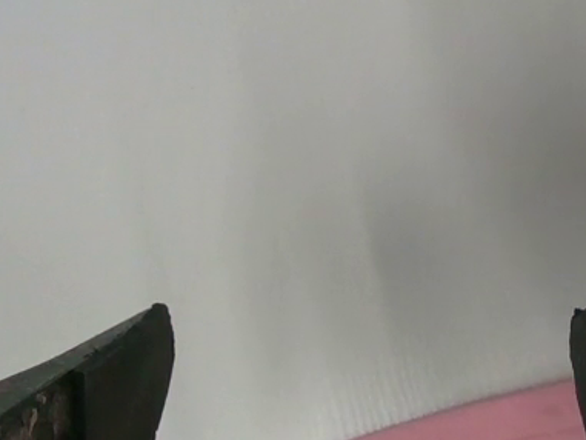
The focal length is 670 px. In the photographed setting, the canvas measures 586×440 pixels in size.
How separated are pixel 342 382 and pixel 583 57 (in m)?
0.12

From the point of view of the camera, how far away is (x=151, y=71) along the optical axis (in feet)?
0.90

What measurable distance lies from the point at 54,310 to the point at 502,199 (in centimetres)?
20.7

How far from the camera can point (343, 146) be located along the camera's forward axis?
22.1cm

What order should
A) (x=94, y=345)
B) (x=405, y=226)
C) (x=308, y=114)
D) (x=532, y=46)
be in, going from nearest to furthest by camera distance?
(x=94, y=345)
(x=532, y=46)
(x=405, y=226)
(x=308, y=114)

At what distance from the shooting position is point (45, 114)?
315 millimetres

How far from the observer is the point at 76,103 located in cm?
30.3

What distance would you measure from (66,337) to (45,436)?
215 millimetres

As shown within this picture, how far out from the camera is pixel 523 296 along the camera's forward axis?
0.18m

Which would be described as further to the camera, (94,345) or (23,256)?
(23,256)

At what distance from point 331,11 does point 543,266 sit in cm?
11.1

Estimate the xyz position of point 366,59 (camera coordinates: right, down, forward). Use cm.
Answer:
(2.5, -5.2, 21.7)

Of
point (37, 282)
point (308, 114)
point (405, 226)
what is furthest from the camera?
point (37, 282)

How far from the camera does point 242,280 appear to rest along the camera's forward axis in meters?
0.24

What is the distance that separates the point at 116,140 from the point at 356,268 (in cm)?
12.5

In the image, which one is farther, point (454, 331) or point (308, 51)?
point (308, 51)

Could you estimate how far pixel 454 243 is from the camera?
197mm

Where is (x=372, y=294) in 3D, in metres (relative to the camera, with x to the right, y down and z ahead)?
(0.026, 0.024, 0.213)

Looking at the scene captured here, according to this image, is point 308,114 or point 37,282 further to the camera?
point 37,282

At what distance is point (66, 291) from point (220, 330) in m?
0.09

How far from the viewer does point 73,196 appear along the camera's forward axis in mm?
302

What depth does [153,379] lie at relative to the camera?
139 mm

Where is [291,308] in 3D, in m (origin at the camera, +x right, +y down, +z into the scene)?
(0.000, 0.031, 0.232)
